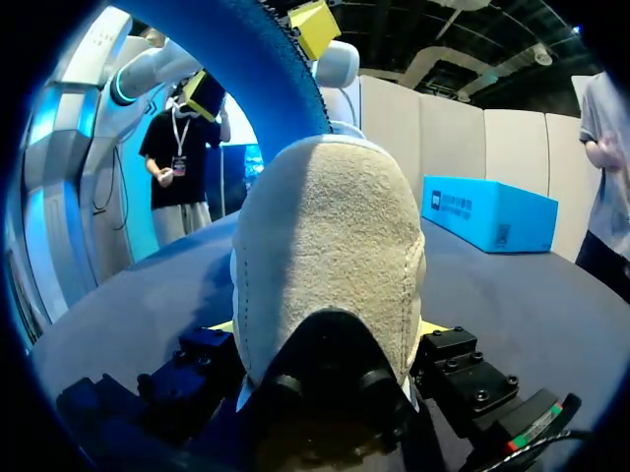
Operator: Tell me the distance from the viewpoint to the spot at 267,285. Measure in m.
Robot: The camera is 0.072 m from the spot at 267,285.
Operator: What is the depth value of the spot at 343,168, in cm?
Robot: The spot at 343,168 sits about 7.5 cm away.
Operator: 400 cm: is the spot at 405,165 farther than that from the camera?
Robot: No
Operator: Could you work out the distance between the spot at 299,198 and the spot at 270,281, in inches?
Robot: 1.3 in or so.
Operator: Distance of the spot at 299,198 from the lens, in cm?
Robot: About 7.4 cm.
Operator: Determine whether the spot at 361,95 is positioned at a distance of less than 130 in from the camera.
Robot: Yes
